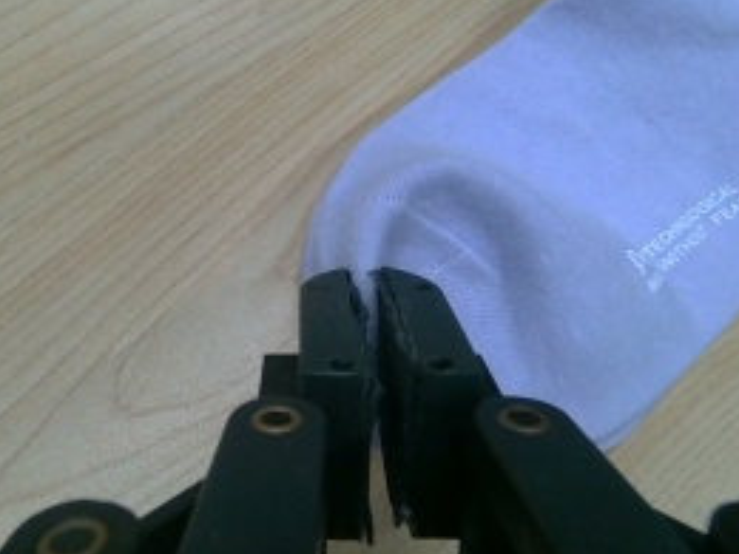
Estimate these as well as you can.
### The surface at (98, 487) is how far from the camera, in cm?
Close to 11.1 cm.

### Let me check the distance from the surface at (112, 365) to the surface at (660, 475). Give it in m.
Just about 0.112 m.

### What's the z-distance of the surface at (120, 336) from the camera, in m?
0.123 m, roughly.

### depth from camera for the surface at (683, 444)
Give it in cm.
The camera is 13.5 cm from the surface at (683, 444).

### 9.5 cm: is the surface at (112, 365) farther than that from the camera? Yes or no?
yes

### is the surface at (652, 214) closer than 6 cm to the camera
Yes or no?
no

